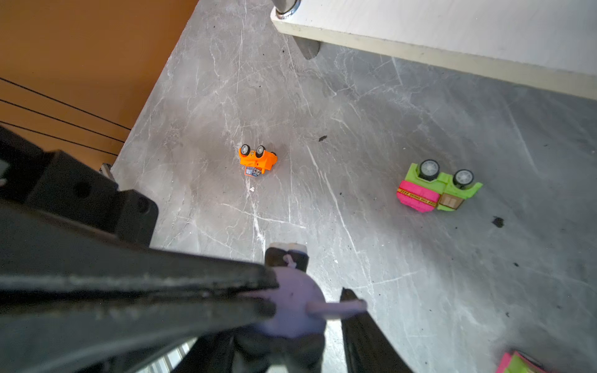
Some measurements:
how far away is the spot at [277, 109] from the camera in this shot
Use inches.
11.4
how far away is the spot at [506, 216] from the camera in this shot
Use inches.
6.2
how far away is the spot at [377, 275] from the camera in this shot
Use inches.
7.4
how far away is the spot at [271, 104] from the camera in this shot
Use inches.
11.7
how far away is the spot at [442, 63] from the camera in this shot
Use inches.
5.9
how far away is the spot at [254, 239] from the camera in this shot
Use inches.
10.3
